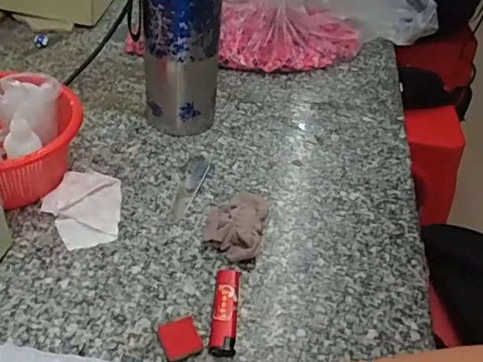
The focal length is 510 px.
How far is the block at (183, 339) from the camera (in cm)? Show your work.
Opposite edges: (171, 321), (186, 358)
Real size ≈ 3.0 cm
Apparent size = √((186 - 171)² + (358 - 321)²) = 40 px
Distance from the camera = focal length × real size / apparent size = 510 × 3.0 / 40 = 38.2 cm
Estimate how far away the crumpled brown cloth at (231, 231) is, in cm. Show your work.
Opposite edges: (238, 192), (238, 262)
Real size ≈ 6.5 cm
Apparent size = 262 - 192 = 70 px
Distance from the camera = focal length × real size / apparent size = 510 × 6.5 / 70 = 47.4 cm
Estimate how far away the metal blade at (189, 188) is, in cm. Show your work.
Opposite edges: (203, 155), (172, 222)
Real size ≈ 7.5 cm
Apparent size = √((203 - 172)² + (222 - 155)²) = 74 px
Distance from the camera = focal length × real size / apparent size = 510 × 7.5 / 74 = 51.7 cm
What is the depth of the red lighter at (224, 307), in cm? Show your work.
Opposite edges: (227, 269), (221, 357)
Real size ≈ 7.0 cm
Apparent size = √((227 - 221)² + (357 - 269)²) = 88 px
Distance from the camera = focal length × real size / apparent size = 510 × 7.0 / 88 = 40.6 cm
